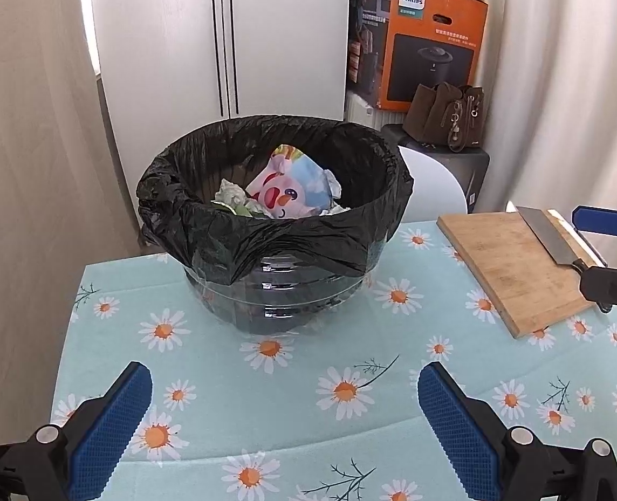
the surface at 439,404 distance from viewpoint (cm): 9.4
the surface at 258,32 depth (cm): 106.3
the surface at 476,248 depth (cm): 48.7
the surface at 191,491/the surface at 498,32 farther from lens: surface at 498,32
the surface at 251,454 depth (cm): 26.7
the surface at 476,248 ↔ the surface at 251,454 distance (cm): 43.7
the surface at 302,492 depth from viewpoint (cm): 24.2
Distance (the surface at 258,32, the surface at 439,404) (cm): 133.1
